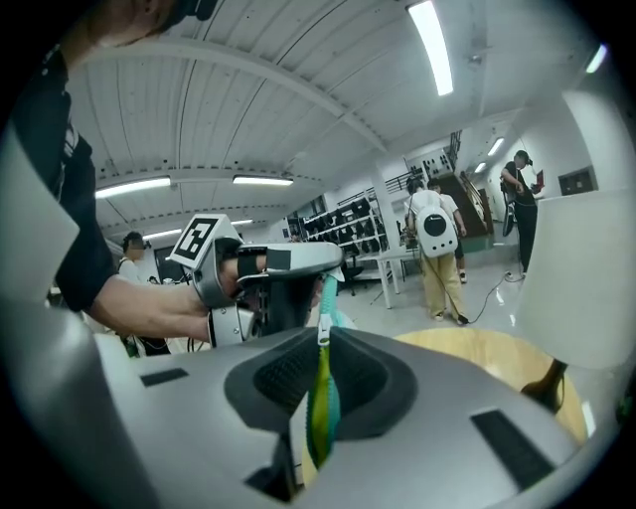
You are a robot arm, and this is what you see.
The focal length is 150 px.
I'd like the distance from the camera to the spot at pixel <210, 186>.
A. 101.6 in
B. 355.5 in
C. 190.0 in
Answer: A. 101.6 in
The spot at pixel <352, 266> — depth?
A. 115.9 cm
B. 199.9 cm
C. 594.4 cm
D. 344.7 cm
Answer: D. 344.7 cm
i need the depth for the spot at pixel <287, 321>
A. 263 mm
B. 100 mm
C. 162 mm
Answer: C. 162 mm
